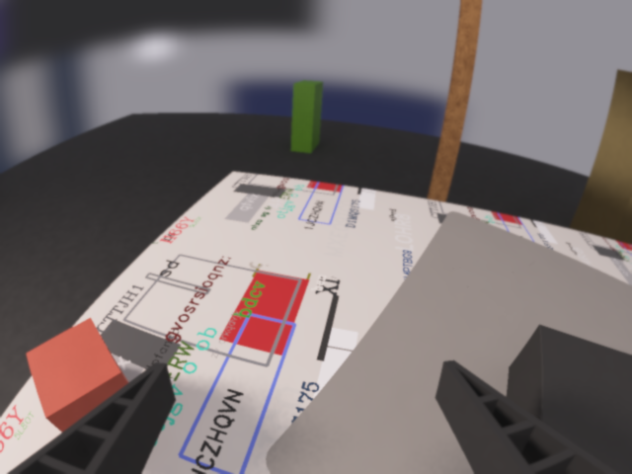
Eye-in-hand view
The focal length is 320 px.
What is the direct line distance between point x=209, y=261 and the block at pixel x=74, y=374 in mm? The distance of point x=209, y=261 from the block at pixel x=74, y=374 is about 157 millimeters.
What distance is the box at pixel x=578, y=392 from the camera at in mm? The depth of the box at pixel x=578, y=392 is 107 millimeters.
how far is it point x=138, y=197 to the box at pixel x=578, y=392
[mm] The vector from point x=138, y=197 to the box at pixel x=578, y=392 has a length of 2430 millimeters.
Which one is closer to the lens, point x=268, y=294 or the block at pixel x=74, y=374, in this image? For point x=268, y=294 versus the block at pixel x=74, y=374, closer to the camera is the block at pixel x=74, y=374.
